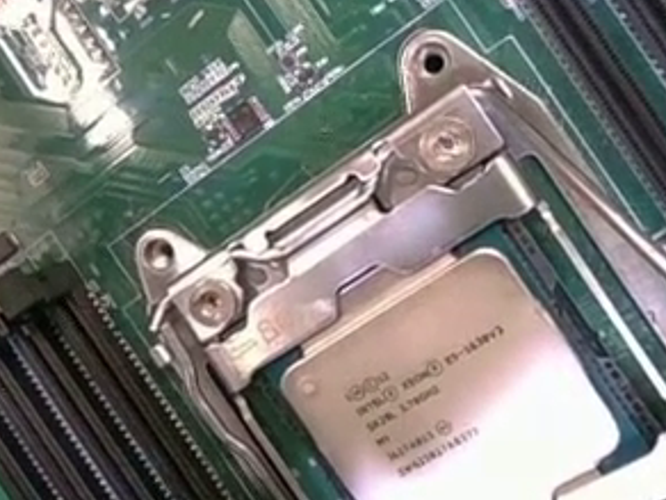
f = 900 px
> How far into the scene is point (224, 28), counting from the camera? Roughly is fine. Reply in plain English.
Roughly 0.15 m.
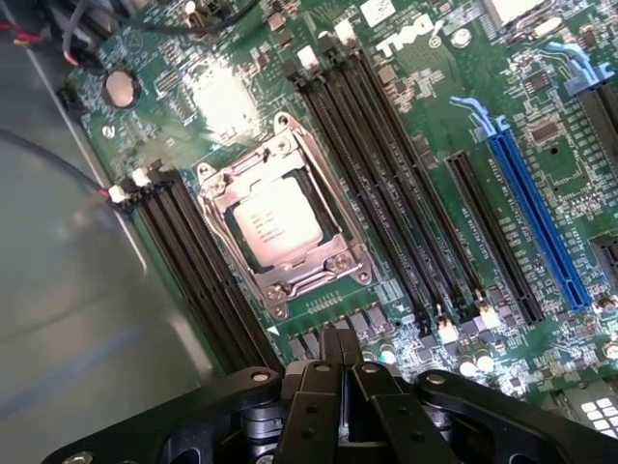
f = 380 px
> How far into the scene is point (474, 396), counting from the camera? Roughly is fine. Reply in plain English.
Roughly 0.09 m.
